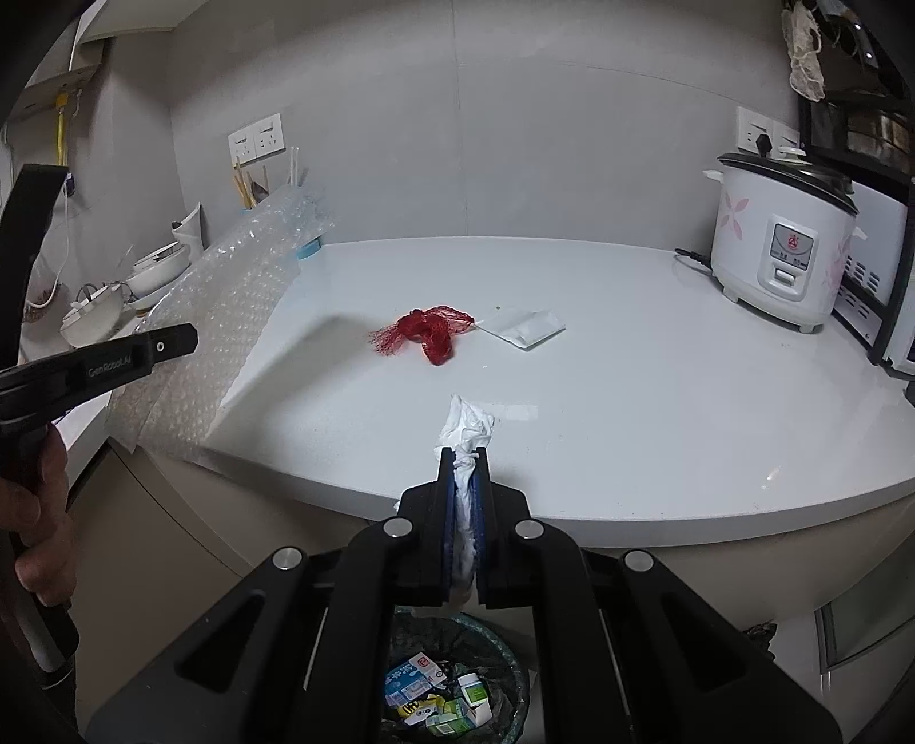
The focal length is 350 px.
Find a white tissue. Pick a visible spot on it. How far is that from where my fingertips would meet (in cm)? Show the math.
Where the fingertips would meet: at (469, 470), depth ≈ 12.9 cm
White tissue: at (525, 329), depth ≈ 34.1 cm
Ahead = object depth − fingertip depth = 34.1 − 12.9 = 21.2 cm
Right of the fingertips ≈ 5.7 cm
Down from the fingertips ≈ -7.9 cm
Distance = √(ahead² + right² + down²) = √(21.2² + 5.7² + (-7.9)²) = 23.3 cm
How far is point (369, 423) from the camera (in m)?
0.25
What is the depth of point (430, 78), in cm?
45.7
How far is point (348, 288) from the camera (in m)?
0.47
